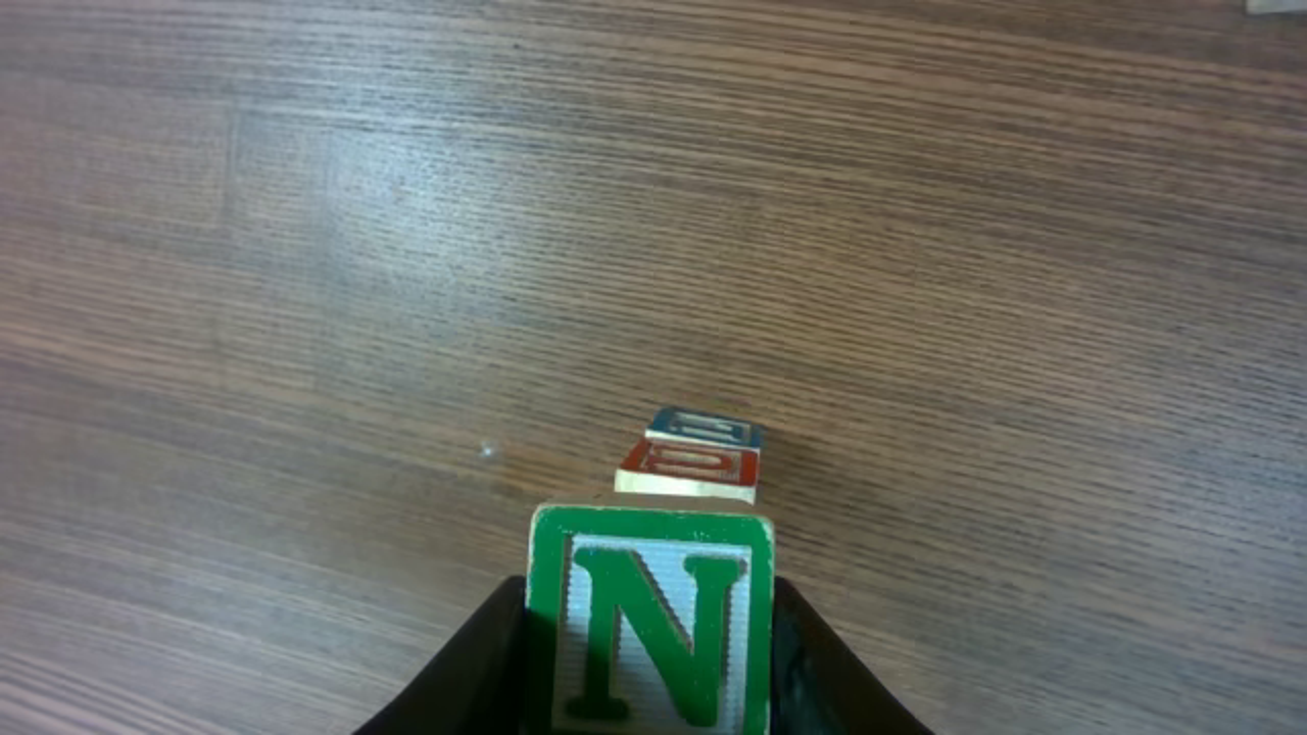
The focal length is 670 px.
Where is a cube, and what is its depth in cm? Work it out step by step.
Pixel: (650, 578)
Edges: (529, 619), (770, 619)
Size in pixels = 770 - 529 = 241 px
Actual size: about 3.0 cm
Depth = focal length * actual size / size in pixels = 670 * 3.0 / 241 = 8.3 cm
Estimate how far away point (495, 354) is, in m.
0.21
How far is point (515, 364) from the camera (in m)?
0.21
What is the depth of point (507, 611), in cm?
8.0
